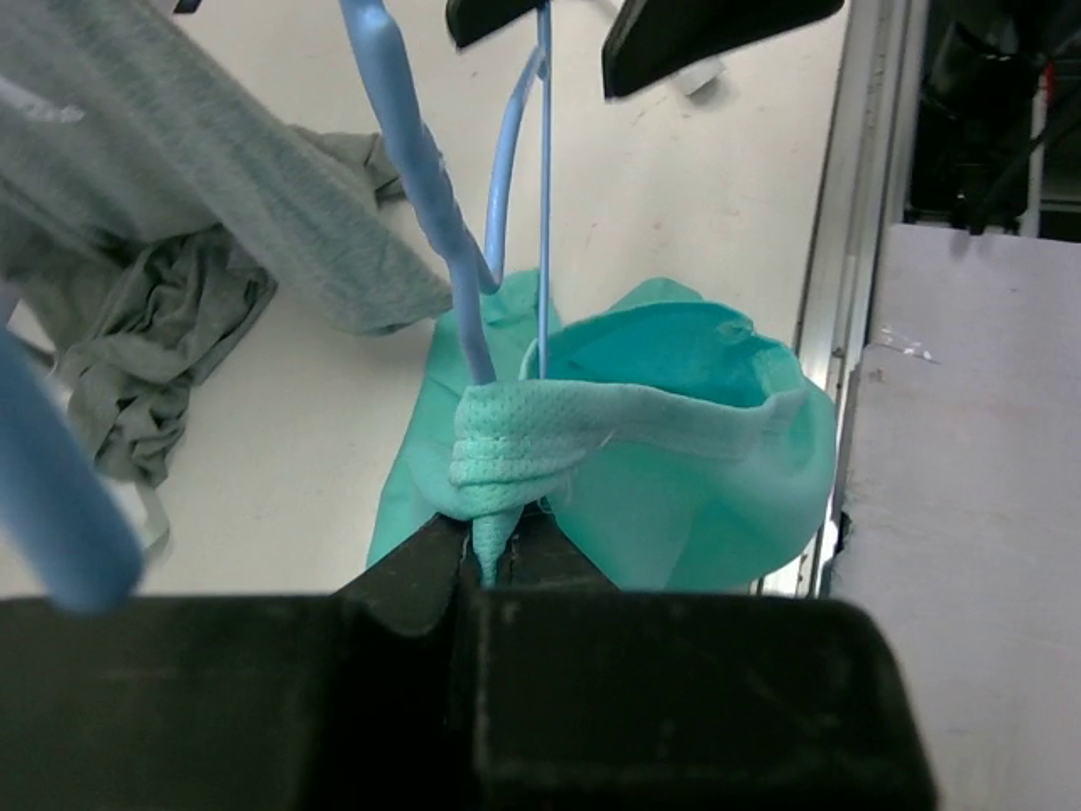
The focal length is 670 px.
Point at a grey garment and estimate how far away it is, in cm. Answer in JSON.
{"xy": [193, 291], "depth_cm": 54.7}
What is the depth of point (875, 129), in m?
0.478
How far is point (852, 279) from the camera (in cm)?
44.5
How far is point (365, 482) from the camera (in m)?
0.483
